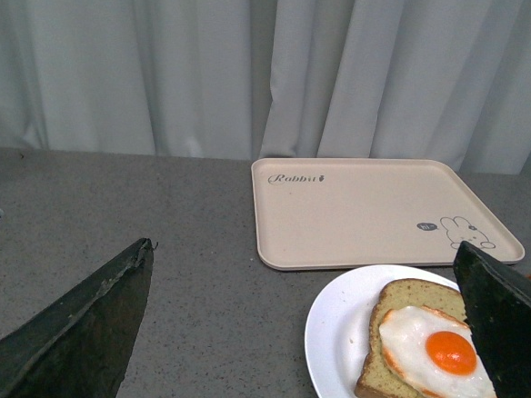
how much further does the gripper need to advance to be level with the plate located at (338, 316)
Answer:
7.3 inches forward.
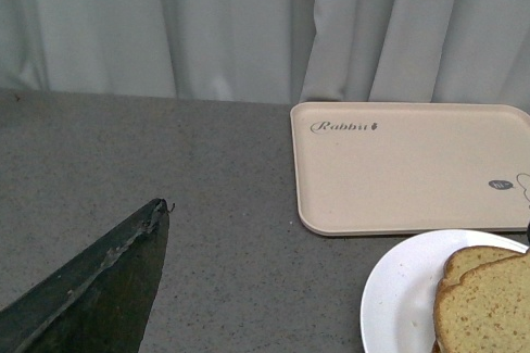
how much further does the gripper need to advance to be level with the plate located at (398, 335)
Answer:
5.9 inches forward.
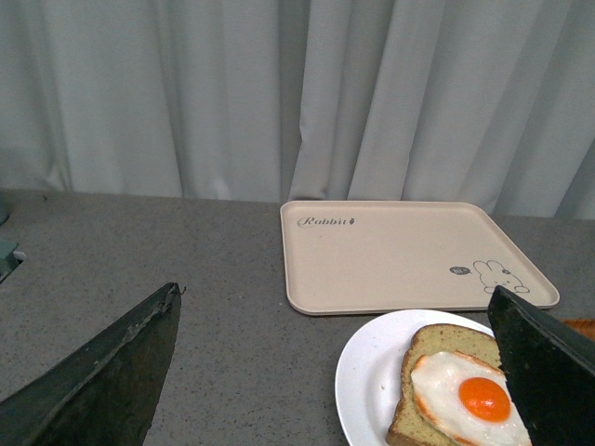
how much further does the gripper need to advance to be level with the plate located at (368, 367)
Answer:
7.1 inches forward.
